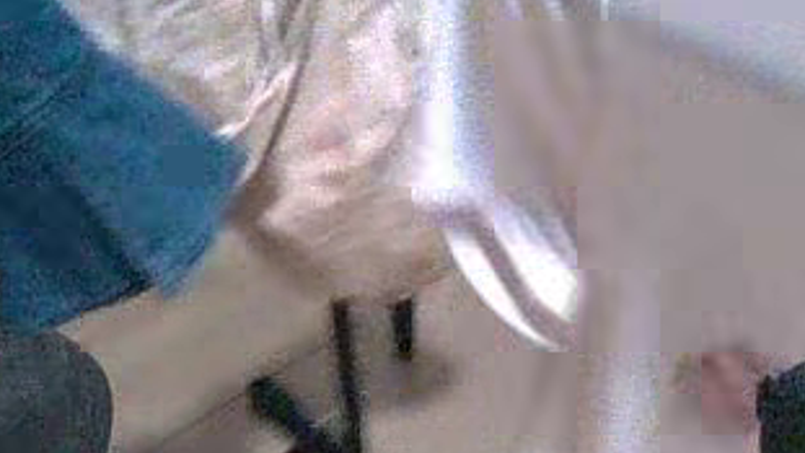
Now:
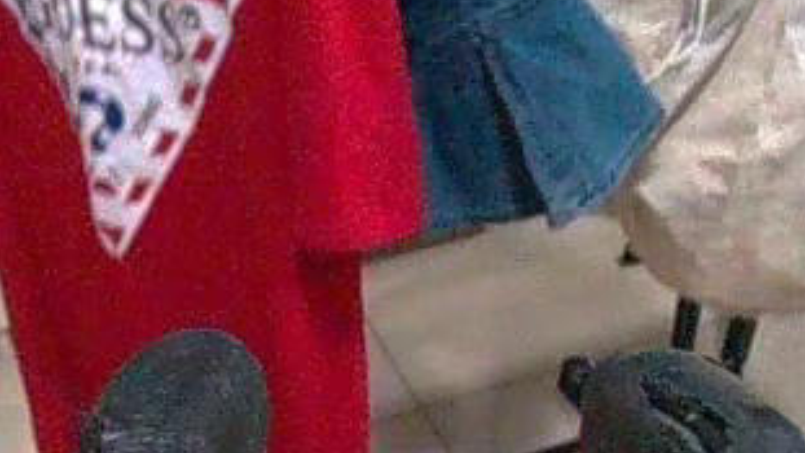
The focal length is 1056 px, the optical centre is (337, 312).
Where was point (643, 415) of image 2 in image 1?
on the gripper
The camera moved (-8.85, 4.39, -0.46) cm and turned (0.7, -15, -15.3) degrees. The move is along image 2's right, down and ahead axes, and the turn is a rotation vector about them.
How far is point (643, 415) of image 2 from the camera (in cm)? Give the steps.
In image 1: it moves with the camera, so can't triangulate
Estimated depth ≈ 8.6 cm
